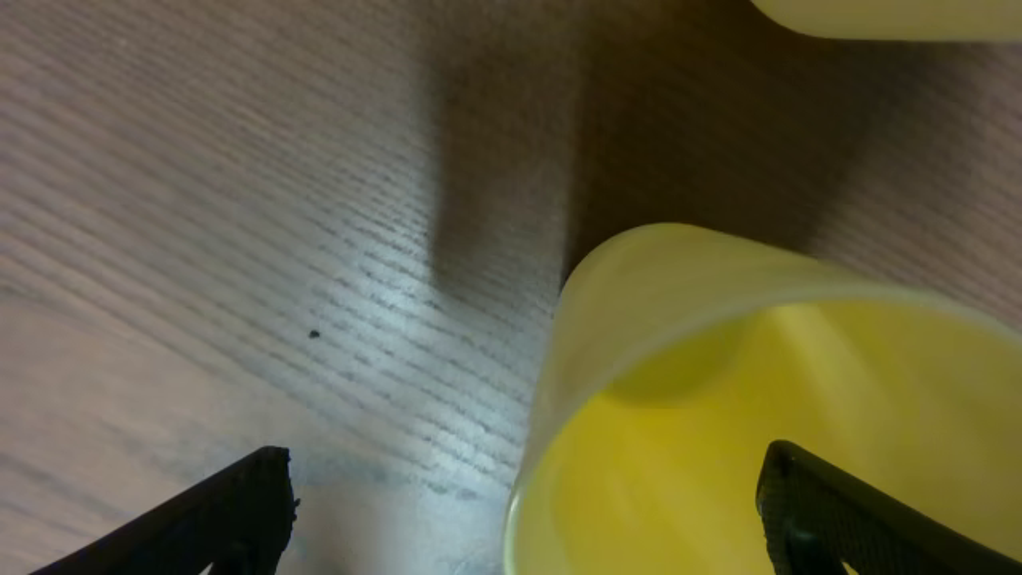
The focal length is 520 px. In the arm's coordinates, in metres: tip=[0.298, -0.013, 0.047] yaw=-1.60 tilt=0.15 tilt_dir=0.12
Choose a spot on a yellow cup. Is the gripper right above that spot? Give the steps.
Yellow cup: pixel (732, 348)
Spot straight below the gripper: (516, 340)
Gap right in the image ≈ 0.062 m
Gap up in the image ≈ 0.000 m
Image right, in the arm's axes = (cos(yaw), sin(yaw)) = (cos(-1.60), sin(-1.60)) = (-0.029, -1.000)
Image up, in the arm's axes = (-sin(yaw), cos(yaw)) = (1.000, -0.029)
Move = gap right × image right + gap up × image up = 0.062 × (-0.029, -1.000) + 0.000 × (1.000, -0.029) = (-0.002, -0.062) m
Target = tip + move = (0.298, -0.013) + (-0.002, -0.062) = (0.296, -0.075) m
Length of the move = √((-0.002)² + (-0.062)²) = 0.062 m
Lined up (within 0.02 m)? 0.062 ≥ 0.02, so no
